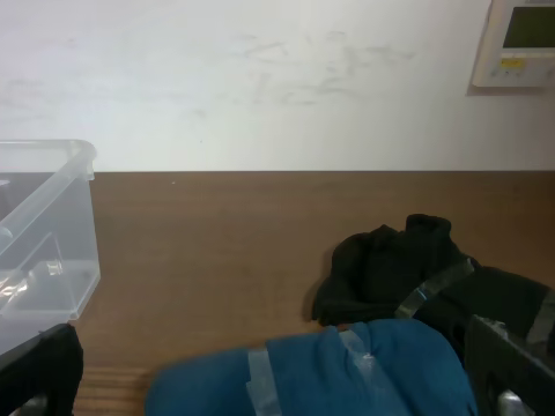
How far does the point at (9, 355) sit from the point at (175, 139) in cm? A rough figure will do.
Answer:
Approx. 56 centimetres.
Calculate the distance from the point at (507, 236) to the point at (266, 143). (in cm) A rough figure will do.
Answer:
Approx. 36 centimetres.
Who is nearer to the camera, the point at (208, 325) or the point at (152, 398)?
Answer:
The point at (152, 398).
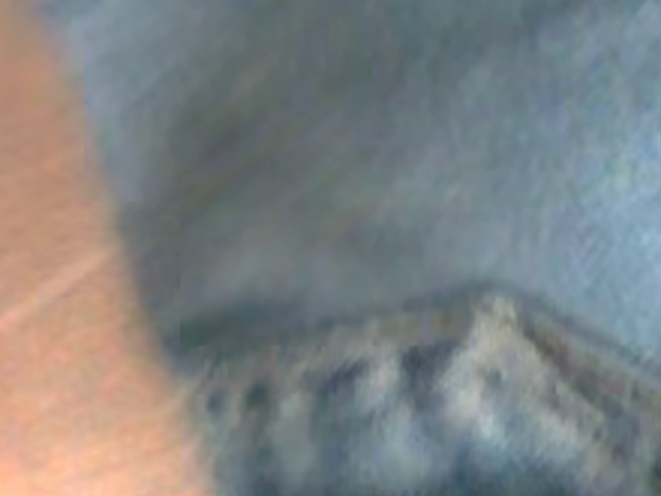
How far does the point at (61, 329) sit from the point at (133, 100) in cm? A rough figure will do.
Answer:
Approx. 6 centimetres.
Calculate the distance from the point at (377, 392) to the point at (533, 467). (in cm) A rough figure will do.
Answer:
Approx. 4 centimetres.
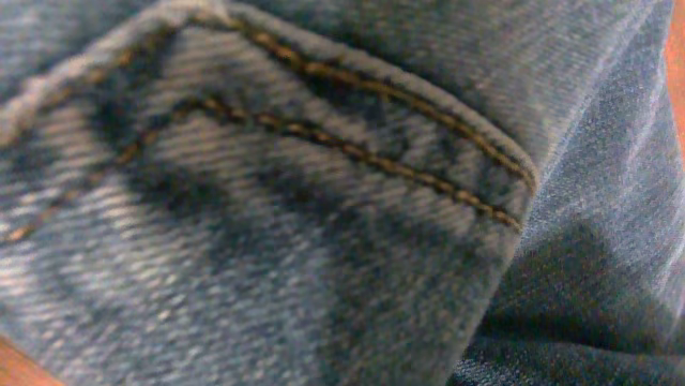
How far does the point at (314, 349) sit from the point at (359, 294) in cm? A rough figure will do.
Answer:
Approx. 1 centimetre.
